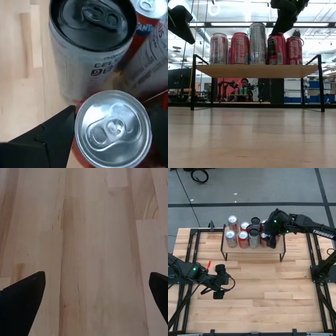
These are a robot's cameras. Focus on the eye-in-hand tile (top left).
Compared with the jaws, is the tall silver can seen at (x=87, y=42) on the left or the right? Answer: I'd say left.
